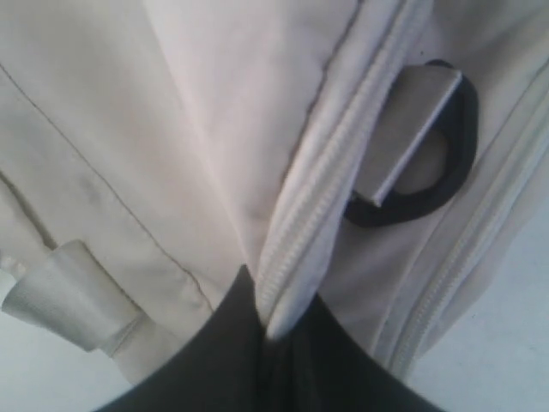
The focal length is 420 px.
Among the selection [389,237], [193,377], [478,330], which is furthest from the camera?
[478,330]

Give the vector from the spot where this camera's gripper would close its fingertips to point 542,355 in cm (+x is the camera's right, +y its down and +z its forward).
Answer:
(17.2, 7.5, 15.2)

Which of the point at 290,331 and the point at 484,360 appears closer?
the point at 290,331

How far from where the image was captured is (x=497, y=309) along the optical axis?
0.27m

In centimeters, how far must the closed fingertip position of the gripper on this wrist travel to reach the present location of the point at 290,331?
3.4

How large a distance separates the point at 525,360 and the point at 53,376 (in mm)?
323

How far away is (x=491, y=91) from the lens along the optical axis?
0.21 metres

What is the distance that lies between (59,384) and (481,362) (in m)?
0.29

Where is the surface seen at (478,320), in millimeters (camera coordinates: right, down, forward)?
(132, 85, 275)

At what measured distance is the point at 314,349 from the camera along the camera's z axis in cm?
7.7

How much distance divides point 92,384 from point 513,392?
286 millimetres

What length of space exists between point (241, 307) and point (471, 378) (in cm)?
24.9

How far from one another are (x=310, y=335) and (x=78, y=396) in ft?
0.96

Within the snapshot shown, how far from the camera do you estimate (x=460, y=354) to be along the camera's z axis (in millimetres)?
277

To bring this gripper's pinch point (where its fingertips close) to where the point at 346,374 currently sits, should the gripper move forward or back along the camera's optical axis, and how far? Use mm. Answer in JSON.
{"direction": "back", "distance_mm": 51}

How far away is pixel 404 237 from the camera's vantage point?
226mm

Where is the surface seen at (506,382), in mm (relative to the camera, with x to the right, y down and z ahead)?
(150, 125, 275)

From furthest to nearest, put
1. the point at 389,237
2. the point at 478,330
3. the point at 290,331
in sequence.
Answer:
the point at 478,330, the point at 389,237, the point at 290,331

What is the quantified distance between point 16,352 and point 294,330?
0.31 meters

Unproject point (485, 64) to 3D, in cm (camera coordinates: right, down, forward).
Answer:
(10.6, -6.2, 21.3)

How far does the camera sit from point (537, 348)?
0.893 ft

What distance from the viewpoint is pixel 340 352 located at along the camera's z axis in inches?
3.03

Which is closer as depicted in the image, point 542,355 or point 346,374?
point 346,374

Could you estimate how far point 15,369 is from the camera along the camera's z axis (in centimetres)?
31.2

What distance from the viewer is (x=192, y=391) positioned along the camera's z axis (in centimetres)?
6.2
